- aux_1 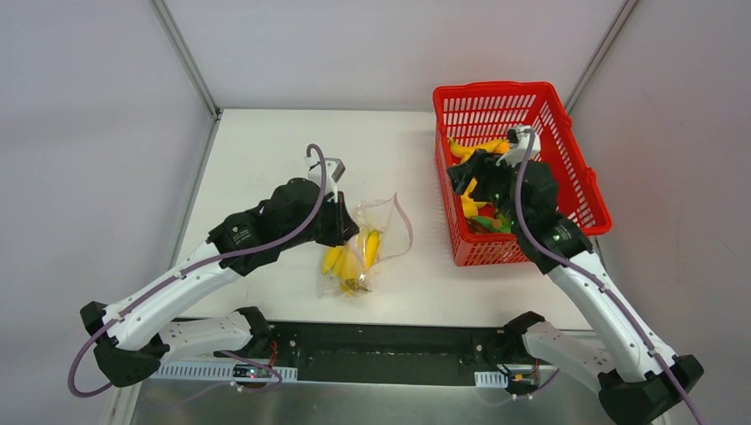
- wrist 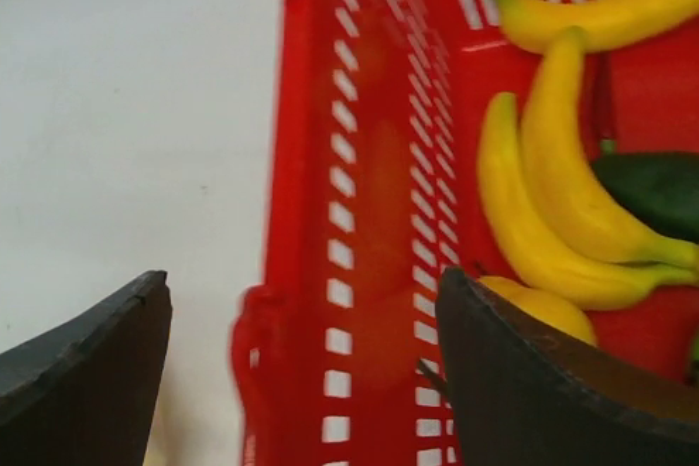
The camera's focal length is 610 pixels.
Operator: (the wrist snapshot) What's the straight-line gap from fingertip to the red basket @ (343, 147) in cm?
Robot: 12.2
